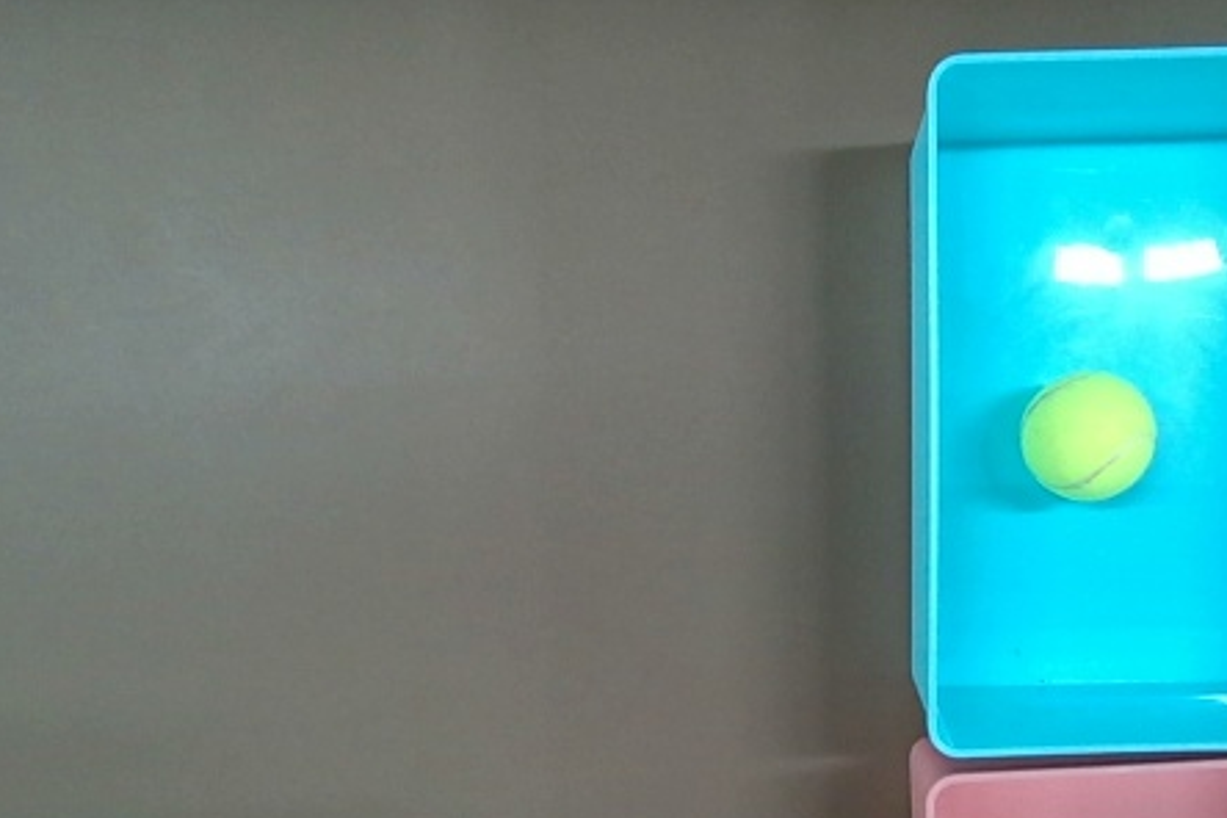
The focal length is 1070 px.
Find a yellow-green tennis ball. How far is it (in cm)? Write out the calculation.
Location: (1087, 424)
Edges: (1041, 483), (1135, 389)
Apparent size = √((1135 - 1041)² + (483 - 389)²) = 133 px
Actual size ≈ 6.4 cm
Distance = focal length · actual size / apparent size = 1070 · 6.4 / 133 = 51.5 cm
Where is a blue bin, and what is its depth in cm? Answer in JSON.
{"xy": [1222, 227], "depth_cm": 57.3}
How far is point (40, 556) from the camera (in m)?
0.606
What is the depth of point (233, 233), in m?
0.586
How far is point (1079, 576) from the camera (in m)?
0.593
